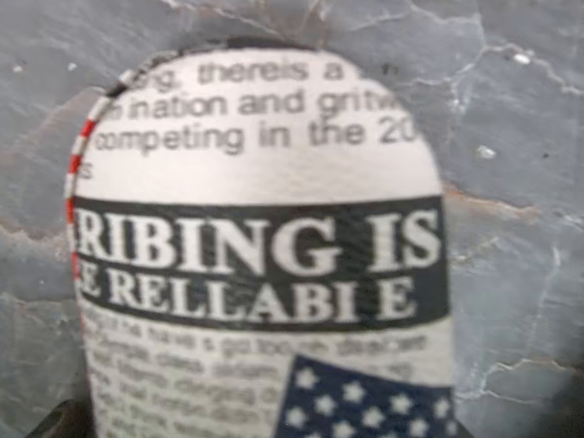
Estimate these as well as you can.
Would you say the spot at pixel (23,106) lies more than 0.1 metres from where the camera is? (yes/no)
no
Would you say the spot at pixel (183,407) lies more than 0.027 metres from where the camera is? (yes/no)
yes
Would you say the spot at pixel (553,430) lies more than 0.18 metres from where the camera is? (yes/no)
no
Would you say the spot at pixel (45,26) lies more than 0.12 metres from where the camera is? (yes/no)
no
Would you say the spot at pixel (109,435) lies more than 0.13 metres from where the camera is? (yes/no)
no
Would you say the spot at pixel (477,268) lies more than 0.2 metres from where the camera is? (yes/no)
no
